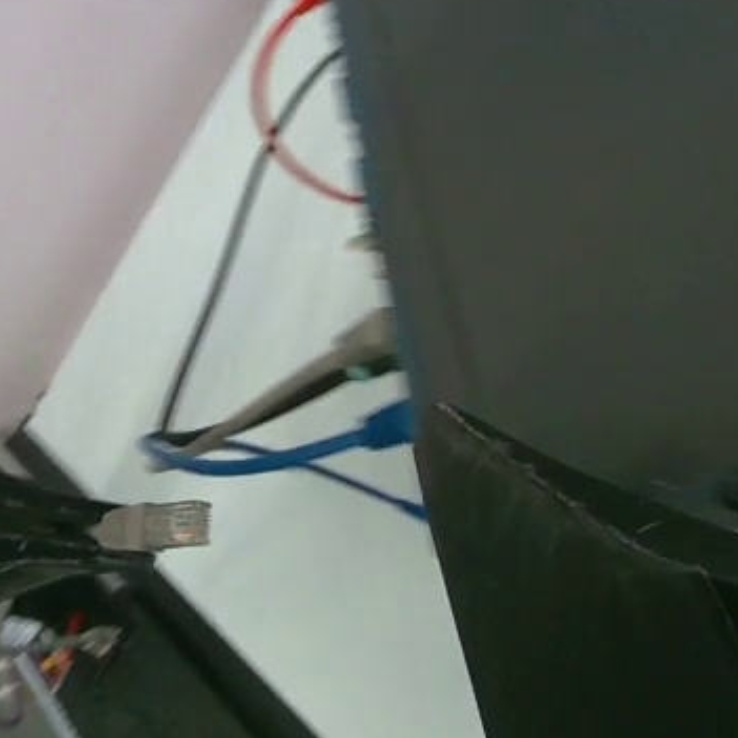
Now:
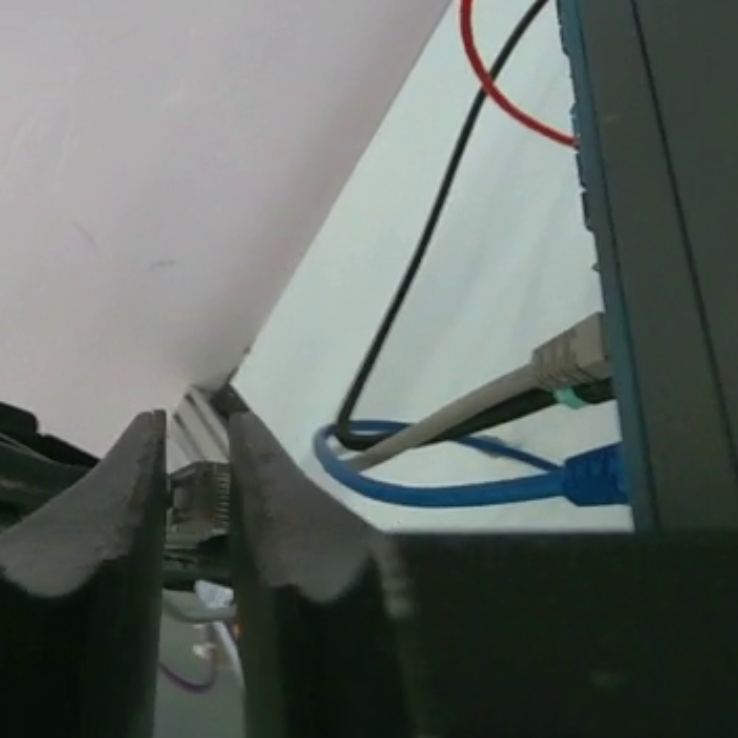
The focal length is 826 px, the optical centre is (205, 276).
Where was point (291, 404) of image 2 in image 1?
[89, 439]
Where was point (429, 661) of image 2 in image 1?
on the gripper
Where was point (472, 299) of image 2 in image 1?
[254, 333]
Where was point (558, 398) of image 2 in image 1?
[349, 375]
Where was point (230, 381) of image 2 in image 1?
[24, 426]
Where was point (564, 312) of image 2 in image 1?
[333, 340]
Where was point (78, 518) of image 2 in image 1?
on the gripper
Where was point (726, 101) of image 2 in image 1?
[462, 158]
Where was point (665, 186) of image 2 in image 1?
[427, 214]
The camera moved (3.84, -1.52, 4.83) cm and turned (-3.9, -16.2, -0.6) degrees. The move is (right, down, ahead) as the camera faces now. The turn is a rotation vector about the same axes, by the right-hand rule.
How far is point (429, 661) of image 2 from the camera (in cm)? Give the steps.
Same point in image 1: it moves with the camera, so can't triangulate
Estimated depth ≈ 3.0 cm
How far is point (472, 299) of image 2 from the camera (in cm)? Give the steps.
Same point in image 1: (254, 333)
Lens distortion: small
Corrected for the turn = (254, 333) rotated by (3.9, 16.2, 0.6) degrees = (498, 280)
Disparity in x = 498 - 472 = 26 px
Pixels from centre = 498 - 205 = 293 px
Depth = (focal length * move right - pixels from centre * move ahead) / disparity = (826 * 3.84 - 293 * 4.83) / 26 = (3171.84 - 1415.19) / 26 = 1756.65 / 26 = 67.6 cm
